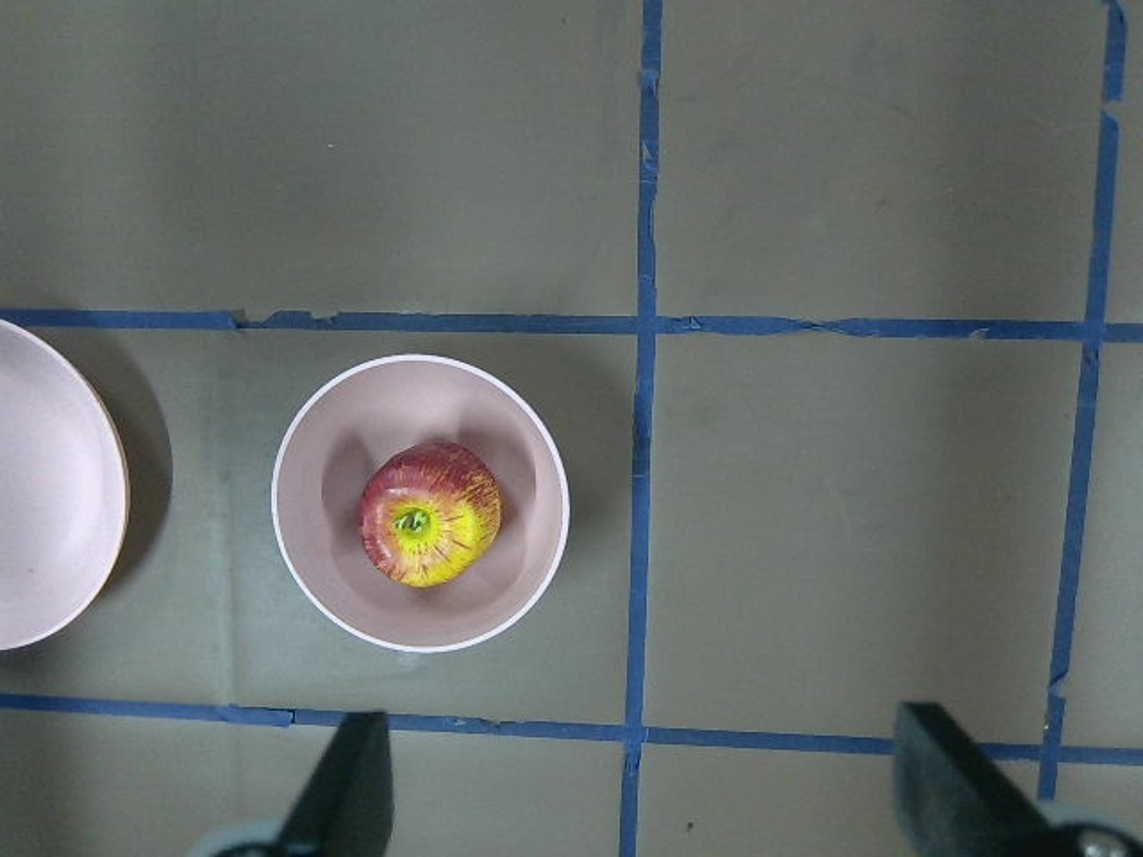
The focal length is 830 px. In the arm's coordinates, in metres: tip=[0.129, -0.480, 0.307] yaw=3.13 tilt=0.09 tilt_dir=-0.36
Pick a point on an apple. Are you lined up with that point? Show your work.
Apple: at (431, 504)
Where the gripper would land: (644, 496)
Gap right in the picture ≈ -0.102 m
Gap up in the picture ≈ 0.008 m
Picture right, in the arm's axes = (cos(yaw), sin(yaw)) = (cos(3.13), sin(3.13)) = (-1.000, 0.012)
Picture up, in the arm's axes = (-sin(yaw), cos(yaw)) = (-0.012, -1.000)
Move = gap right × picture right + gap up × picture up = -0.102 × (-1.000, 0.012) + 0.008 × (-0.012, -1.000) = (0.102, -0.009) m
New position = tip + move = (0.129, -0.480) + (0.102, -0.009) = (0.231, -0.489) m
Distance to move = √(0.102² + (-0.009)²) = 0.102 m
Lined up (within 0.02 m)? 0.102 ≥ 0.02, so no
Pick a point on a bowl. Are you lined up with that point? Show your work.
Bowl: at (386, 406)
Where the gripper would land: (644, 496)
Gap right in the picture ≈ -0.143 m
Gap up in the picture ≈ 0.054 m
Picture right, in the arm's axes = (cos(yaw), sin(yaw)) = (cos(3.13), sin(3.13)) = (-1.000, 0.012)
Picture up, in the arm's axes = (-sin(yaw), cos(yaw)) = (-0.012, -1.000)
Move = gap right × picture right + gap up × picture up = -0.143 × (-1.000, 0.012) + 0.054 × (-0.012, -1.000) = (0.142, -0.056) m
New position = tip + move = (0.129, -0.480) + (0.142, -0.056) = (0.271, -0.536) m
Distance to move = √(0.142² + (-0.056)²) = 0.153 m
Lined up (within 0.02 m)? 0.153 ≥ 0.02, so no
